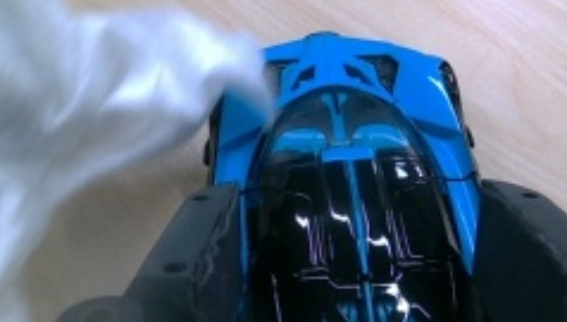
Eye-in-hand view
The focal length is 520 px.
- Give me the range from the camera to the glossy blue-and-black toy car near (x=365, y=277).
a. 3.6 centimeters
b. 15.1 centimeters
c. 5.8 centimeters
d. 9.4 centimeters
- d. 9.4 centimeters
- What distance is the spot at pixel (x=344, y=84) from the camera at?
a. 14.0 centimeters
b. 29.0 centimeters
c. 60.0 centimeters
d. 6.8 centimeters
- a. 14.0 centimeters
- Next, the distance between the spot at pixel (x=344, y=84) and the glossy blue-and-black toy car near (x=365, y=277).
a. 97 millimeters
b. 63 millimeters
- b. 63 millimeters
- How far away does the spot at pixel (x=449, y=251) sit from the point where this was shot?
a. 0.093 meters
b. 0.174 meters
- a. 0.093 meters
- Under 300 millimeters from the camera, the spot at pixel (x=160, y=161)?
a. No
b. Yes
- b. Yes
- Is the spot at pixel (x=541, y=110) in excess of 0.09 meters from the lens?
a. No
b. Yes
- b. Yes
